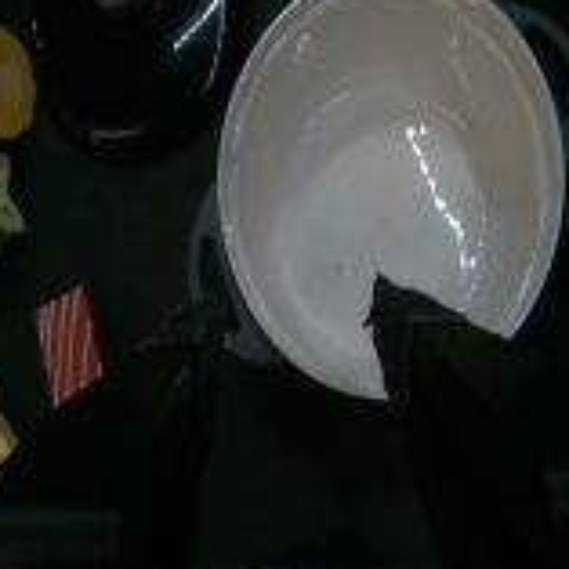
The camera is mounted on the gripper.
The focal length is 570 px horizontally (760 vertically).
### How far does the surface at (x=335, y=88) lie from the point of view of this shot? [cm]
Approximately 24.2 cm

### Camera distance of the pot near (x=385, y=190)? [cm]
Approximately 25.0 cm

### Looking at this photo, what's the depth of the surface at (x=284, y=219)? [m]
Approximately 0.248 m

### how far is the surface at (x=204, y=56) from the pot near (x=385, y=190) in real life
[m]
Approximately 0.095 m

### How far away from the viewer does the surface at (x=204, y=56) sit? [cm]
Approximately 25.8 cm

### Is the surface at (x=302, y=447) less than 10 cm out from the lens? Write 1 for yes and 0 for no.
0

